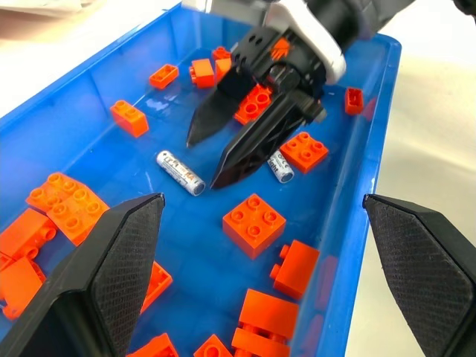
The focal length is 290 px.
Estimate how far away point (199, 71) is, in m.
0.30
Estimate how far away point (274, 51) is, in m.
0.18
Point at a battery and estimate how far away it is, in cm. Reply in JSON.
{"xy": [167, 161], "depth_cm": 23.3}
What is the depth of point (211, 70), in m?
0.30
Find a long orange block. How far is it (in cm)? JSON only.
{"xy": [291, 277], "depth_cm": 17.2}
